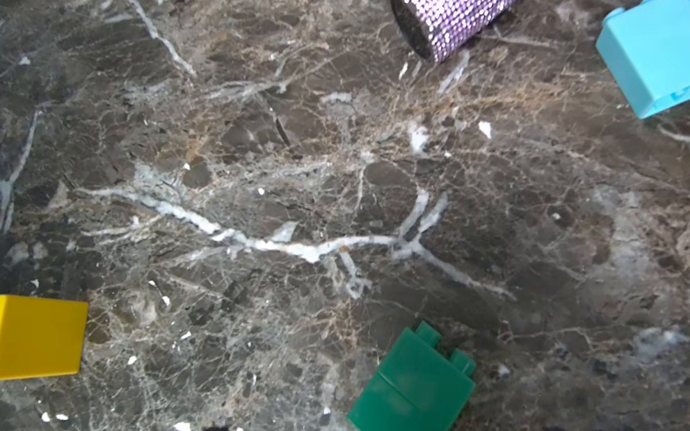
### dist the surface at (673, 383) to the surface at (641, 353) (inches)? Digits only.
0.5

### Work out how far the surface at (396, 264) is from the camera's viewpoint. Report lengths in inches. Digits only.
6.6

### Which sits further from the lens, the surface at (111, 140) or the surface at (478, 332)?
surface at (111, 140)

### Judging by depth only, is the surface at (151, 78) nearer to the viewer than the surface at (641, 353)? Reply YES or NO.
NO

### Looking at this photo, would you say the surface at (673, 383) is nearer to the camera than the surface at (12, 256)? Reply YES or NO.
YES

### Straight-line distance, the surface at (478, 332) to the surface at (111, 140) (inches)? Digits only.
8.6

